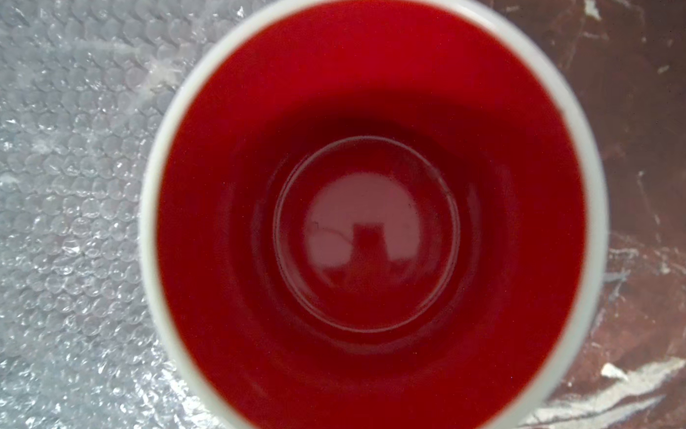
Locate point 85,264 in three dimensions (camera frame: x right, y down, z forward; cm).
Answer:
(-13.3, 2.4, 17.1)

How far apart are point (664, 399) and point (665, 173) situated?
90mm

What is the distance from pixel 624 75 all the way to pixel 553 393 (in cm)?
12.7

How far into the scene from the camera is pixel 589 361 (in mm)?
142

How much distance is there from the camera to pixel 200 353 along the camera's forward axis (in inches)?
2.66

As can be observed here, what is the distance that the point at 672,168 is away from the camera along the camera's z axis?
130 millimetres

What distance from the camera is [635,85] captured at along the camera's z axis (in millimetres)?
129

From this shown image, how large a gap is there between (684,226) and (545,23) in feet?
0.31

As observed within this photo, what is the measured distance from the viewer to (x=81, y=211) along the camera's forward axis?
0.552 feet

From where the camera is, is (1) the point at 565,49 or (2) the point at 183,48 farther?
(2) the point at 183,48

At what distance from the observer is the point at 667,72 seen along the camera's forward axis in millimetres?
127

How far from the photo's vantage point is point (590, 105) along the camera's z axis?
132 mm

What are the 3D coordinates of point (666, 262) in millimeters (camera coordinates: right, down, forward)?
(133, 18, 134)

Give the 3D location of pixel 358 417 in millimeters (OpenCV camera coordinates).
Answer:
(3, 41, 71)

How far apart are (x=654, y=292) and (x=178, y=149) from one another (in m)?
0.18

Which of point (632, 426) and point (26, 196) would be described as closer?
point (632, 426)

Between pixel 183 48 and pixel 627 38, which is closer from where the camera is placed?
pixel 627 38

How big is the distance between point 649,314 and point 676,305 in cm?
1.1

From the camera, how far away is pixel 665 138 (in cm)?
12.9

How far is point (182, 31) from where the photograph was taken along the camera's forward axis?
0.497ft

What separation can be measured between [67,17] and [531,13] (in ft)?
0.68
